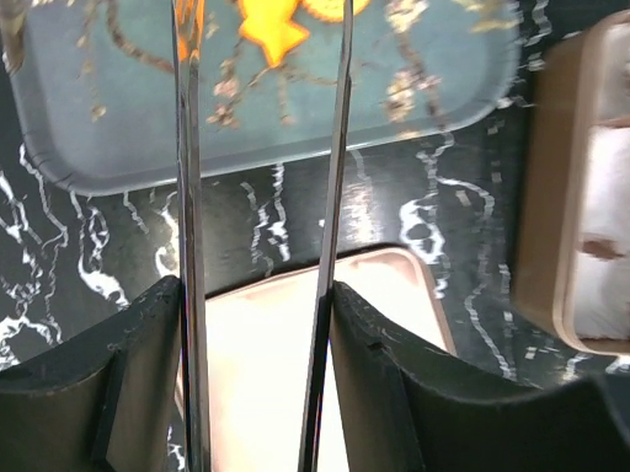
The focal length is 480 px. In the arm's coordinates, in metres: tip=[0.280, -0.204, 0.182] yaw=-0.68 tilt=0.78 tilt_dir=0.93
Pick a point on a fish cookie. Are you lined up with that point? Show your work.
Fish cookie: pixel (271, 10)
Where the gripper would land if lowered straight down: (272, 237)
Error right in the picture ~ -0.002 m
Error up in the picture ~ 0.137 m
Picture right, in the arm's axes = (cos(yaw), sin(yaw)) = (cos(-0.68), sin(-0.68)) = (0.778, -0.629)
Picture up, in the arm's axes = (-sin(yaw), cos(yaw)) = (0.629, 0.778)
Move = error right * picture right + error up * picture up = -0.002 * (0.778, -0.629) + 0.137 * (0.629, 0.778) = (0.085, 0.108) m
Target = tip + move = (0.280, -0.204) + (0.085, 0.108) = (0.365, -0.096) m
Length of the move = sqrt(0.085**2 + 0.108**2) = 0.137 m
Lined up (within 0.02 m)? 0.137 >= 0.02, so no
